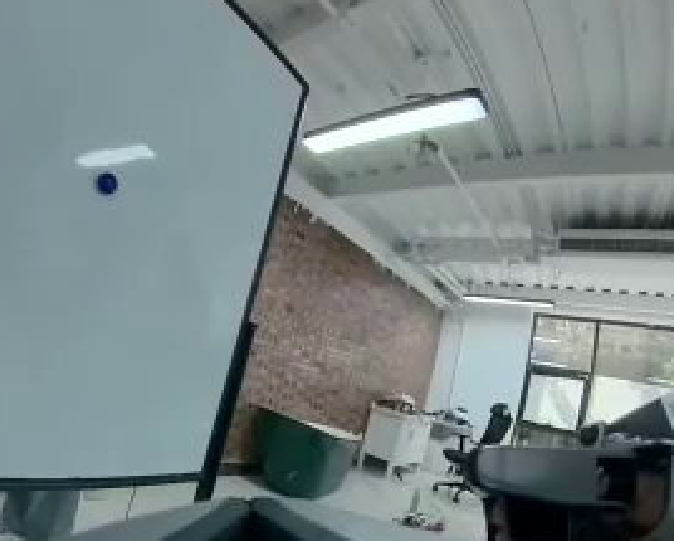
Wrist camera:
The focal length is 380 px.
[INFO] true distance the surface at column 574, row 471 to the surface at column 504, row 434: 16ft
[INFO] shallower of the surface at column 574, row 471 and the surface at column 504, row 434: the surface at column 574, row 471
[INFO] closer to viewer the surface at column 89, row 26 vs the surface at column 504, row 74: the surface at column 89, row 26
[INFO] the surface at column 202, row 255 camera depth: 2ft
